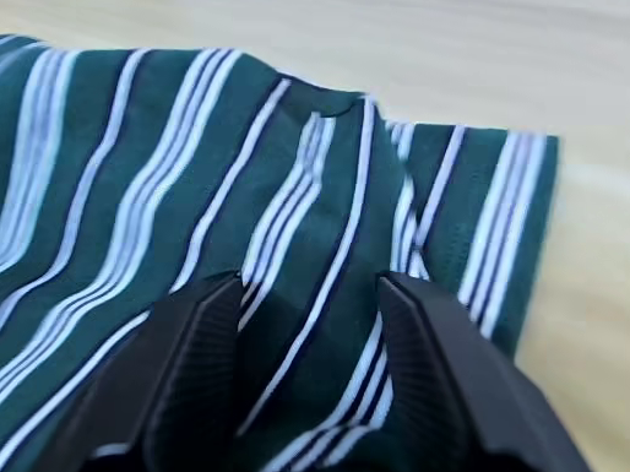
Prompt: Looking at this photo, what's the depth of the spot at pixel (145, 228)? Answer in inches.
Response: 4.6 inches.

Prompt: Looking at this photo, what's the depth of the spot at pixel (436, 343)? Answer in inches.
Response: 2.5 inches.

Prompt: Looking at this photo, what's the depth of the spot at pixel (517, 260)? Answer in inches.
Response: 3.9 inches.

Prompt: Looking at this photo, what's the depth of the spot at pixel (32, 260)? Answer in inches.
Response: 4.6 inches.

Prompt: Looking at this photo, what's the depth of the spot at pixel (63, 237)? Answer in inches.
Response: 4.7 inches.

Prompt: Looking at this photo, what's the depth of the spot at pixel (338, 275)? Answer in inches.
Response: 3.9 inches.

